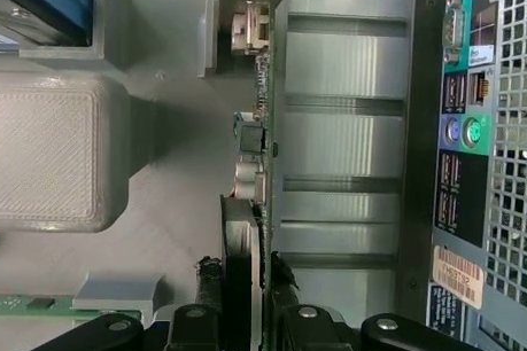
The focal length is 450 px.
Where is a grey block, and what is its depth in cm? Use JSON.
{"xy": [29, 148], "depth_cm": 7.5}
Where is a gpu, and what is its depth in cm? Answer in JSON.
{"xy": [255, 148], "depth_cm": 15.1}
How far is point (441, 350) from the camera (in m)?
0.091
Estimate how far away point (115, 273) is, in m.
0.219
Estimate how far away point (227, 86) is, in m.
0.216
